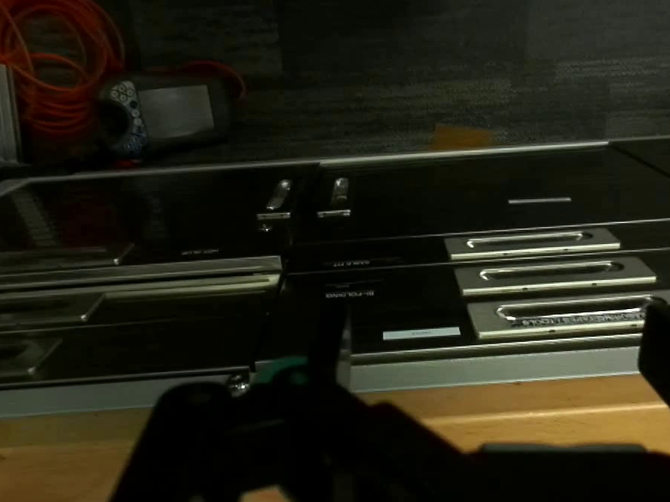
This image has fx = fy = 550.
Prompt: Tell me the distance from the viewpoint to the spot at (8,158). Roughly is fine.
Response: Approximately 1.21 m.

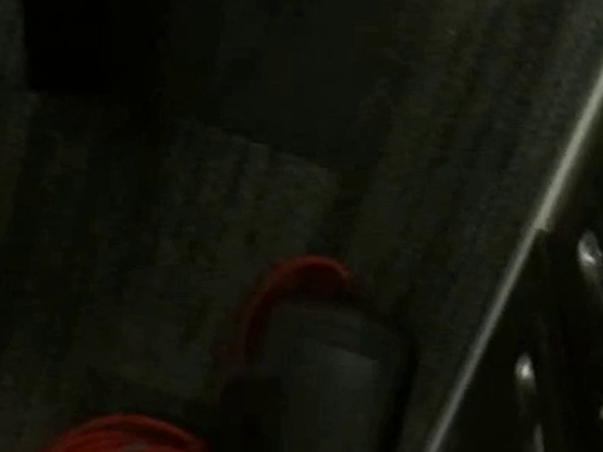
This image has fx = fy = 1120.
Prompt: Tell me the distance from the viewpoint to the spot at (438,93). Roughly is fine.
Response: Approximately 1.01 m.

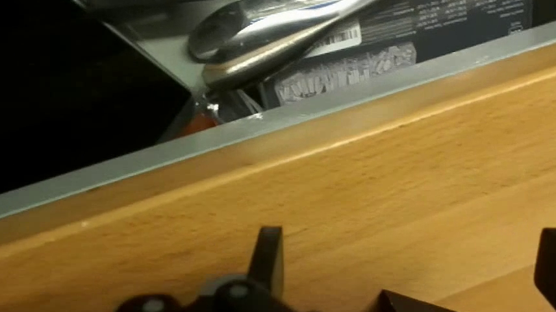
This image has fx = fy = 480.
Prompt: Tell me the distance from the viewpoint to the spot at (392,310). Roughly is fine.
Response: Approximately 0.24 m.

